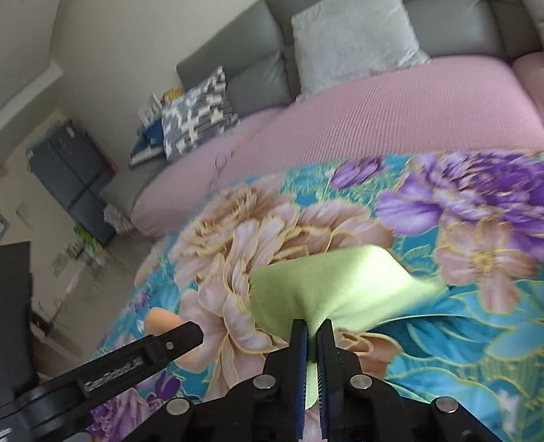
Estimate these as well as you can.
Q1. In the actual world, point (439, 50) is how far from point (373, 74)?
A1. 22.6 centimetres

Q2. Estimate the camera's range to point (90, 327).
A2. 258.2 centimetres

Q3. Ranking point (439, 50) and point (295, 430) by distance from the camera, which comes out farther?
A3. point (439, 50)

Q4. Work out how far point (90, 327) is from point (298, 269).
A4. 346.5 centimetres

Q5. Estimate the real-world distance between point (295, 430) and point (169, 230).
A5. 106.8 centimetres

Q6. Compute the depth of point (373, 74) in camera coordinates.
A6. 62.0 centimetres

